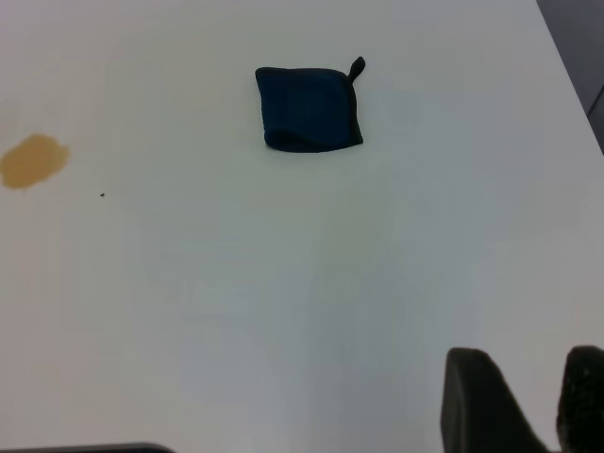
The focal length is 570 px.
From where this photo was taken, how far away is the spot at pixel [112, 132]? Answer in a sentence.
The distance from the camera to the spot at pixel [112, 132] comes out to 626 mm.

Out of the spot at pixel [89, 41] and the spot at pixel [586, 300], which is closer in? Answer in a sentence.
Depth-wise, of the spot at pixel [89, 41] and the spot at pixel [586, 300], the nearer is the spot at pixel [586, 300].

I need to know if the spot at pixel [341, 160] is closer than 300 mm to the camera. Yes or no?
no

